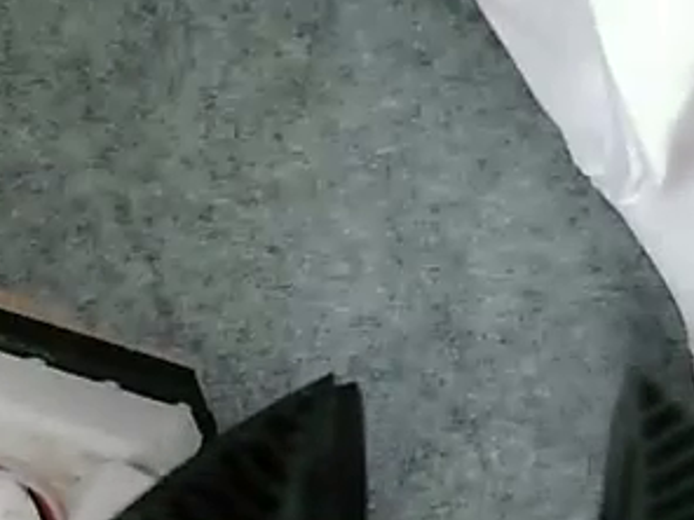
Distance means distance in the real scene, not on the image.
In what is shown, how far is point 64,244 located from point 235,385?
0.146 ft

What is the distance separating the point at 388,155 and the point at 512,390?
0.057 m

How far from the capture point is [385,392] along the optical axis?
0.717 feet

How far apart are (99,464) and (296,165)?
0.075 m

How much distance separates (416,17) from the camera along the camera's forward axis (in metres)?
0.176

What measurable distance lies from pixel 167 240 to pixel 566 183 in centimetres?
7.6

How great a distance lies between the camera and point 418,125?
0.610 feet

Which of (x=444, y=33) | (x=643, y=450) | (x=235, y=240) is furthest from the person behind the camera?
(x=235, y=240)

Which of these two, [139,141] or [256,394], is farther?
[256,394]

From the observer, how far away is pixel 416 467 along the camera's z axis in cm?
22.8

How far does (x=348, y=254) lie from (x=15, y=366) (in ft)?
0.242

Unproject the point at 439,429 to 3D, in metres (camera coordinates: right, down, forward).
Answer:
(0.019, 0.036, 0.222)

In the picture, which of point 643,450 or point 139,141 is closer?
point 643,450

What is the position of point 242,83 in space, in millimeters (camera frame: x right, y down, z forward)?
(-18, -31, 187)

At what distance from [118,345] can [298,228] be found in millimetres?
48

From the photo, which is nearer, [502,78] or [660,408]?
[660,408]

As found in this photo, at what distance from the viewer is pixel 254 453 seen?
11.9 cm

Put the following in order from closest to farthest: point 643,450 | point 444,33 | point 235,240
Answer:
point 643,450, point 444,33, point 235,240

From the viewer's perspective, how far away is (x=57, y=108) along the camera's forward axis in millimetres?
194

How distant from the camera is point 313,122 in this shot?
0.619ft

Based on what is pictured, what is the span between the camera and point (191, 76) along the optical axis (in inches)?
7.38

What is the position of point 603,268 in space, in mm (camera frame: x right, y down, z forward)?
(48, 2, 195)

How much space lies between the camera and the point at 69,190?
0.665ft
